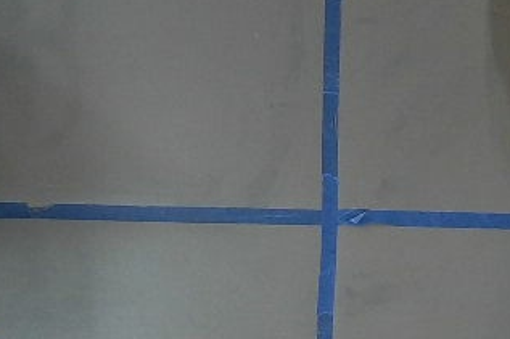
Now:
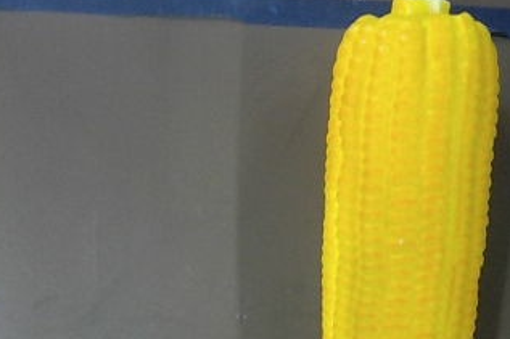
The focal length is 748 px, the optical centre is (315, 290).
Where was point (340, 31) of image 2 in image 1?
out of view
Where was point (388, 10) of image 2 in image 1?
out of view
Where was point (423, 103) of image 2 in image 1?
out of view
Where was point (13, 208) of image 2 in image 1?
out of view
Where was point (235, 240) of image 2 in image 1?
out of view
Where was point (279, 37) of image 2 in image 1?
out of view
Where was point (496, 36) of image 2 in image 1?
out of view
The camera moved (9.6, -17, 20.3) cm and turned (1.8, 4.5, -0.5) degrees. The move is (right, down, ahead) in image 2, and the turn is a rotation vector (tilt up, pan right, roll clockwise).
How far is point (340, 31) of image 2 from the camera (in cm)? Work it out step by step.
Same point in image 1: out of view, so can't triangulate
Depth by eye ≈ 24.4 cm
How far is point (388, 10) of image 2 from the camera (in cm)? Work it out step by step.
Same point in image 1: out of view, so can't triangulate
Depth by eye ≈ 24.3 cm
